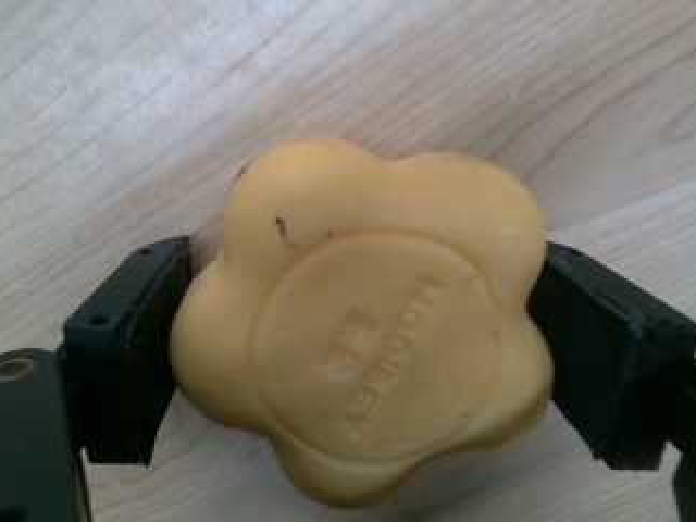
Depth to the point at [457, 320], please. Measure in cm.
6cm.
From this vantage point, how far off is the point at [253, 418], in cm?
7cm.
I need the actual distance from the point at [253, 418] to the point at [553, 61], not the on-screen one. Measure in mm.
87mm.
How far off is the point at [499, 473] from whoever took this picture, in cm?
12cm.
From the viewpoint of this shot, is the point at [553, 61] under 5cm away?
No.
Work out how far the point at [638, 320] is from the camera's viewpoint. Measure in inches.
3in.
